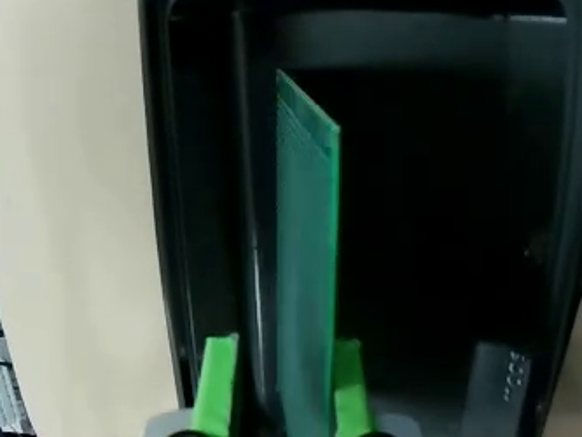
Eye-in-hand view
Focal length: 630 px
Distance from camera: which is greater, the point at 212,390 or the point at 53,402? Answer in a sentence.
When the point at 212,390 and the point at 53,402 are compared by camera distance, the farther is the point at 53,402.

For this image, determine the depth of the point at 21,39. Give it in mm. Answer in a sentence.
The point at 21,39 lies at roughly 340 mm from the camera.

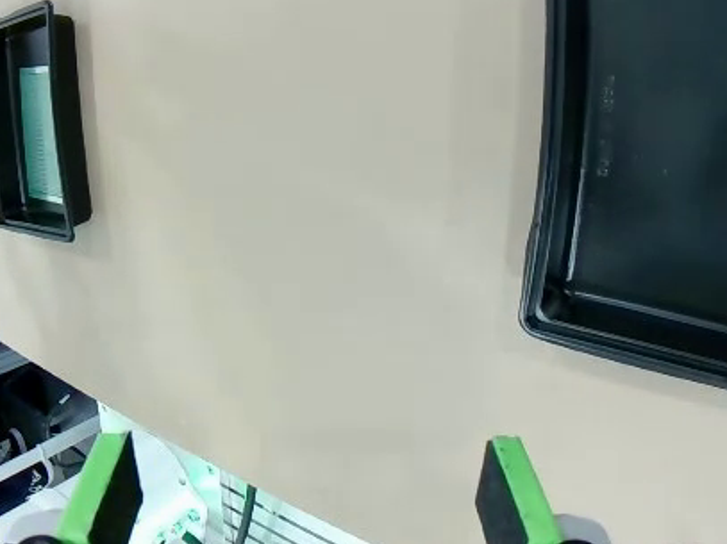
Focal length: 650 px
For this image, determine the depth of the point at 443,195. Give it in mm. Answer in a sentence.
The point at 443,195 lies at roughly 312 mm from the camera.

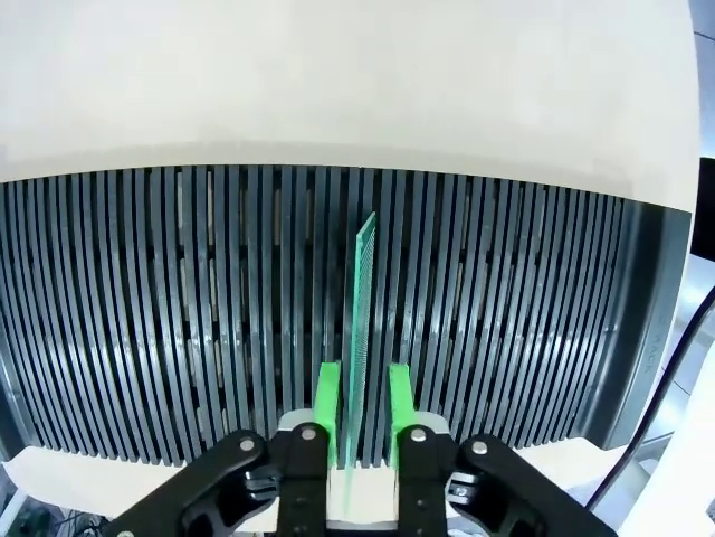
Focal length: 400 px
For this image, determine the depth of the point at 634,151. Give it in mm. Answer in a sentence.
The point at 634,151 lies at roughly 225 mm from the camera.

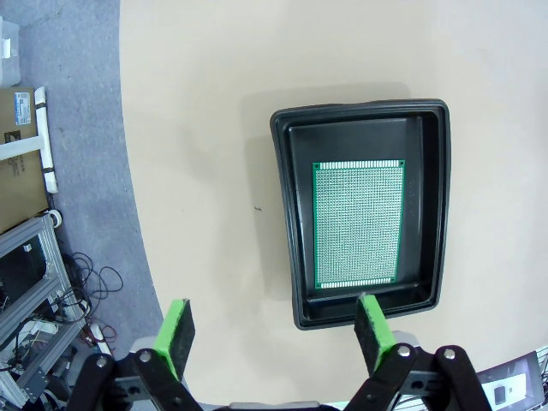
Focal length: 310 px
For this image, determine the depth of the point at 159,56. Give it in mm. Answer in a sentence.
The point at 159,56 lies at roughly 222 mm from the camera.

